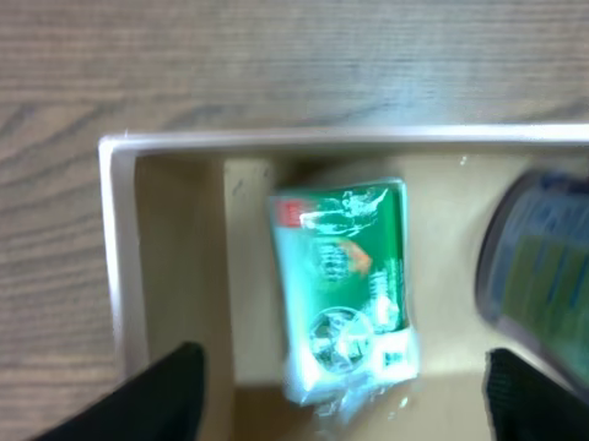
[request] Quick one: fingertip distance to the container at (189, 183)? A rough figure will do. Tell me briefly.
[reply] The distance separating the container at (189, 183) from the fingertips is 9 centimeters.
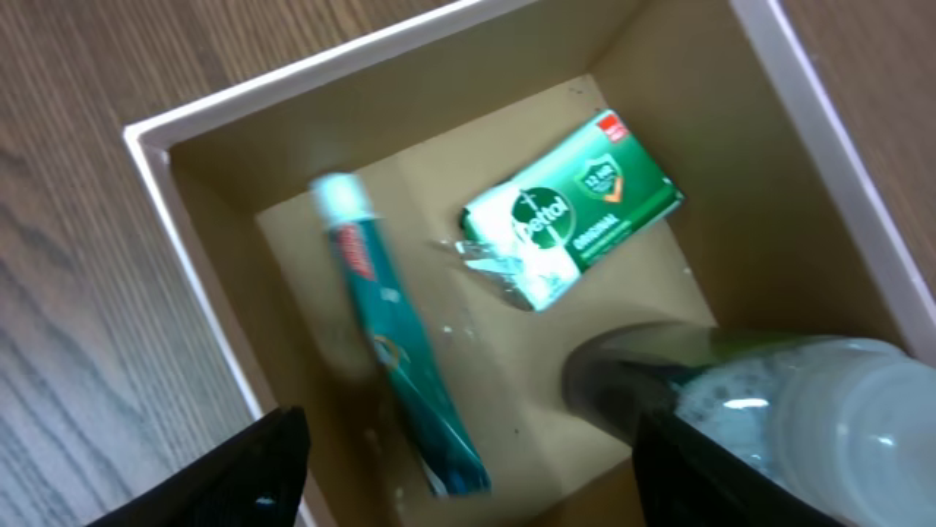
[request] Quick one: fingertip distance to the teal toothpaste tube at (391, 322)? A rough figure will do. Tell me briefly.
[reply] The distance separating the teal toothpaste tube at (391, 322) from the fingertips is 10 centimeters.
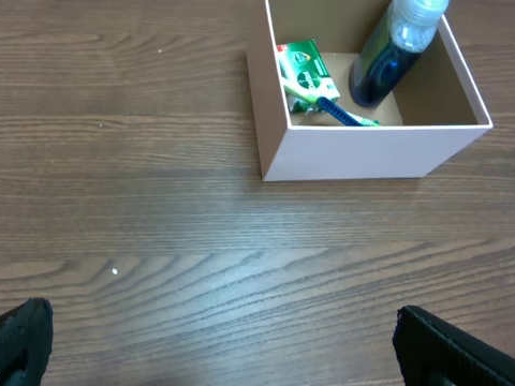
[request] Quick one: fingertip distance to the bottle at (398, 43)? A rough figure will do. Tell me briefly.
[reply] The distance separating the bottle at (398, 43) from the fingertips is 35 centimeters.
